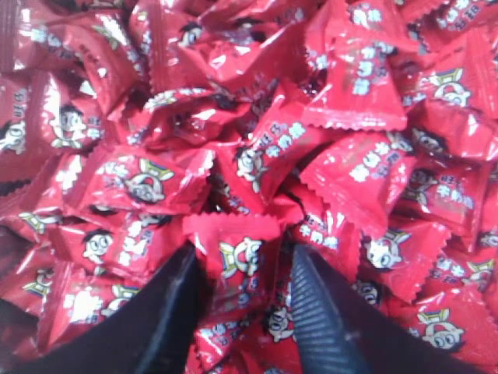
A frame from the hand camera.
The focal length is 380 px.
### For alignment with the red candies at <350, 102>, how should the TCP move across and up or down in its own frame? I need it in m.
It's 0.032 metres to the right and 0.051 metres up.

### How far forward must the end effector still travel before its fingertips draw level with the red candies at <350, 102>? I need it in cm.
The red candies at <350, 102>: 1.4 centimetres.

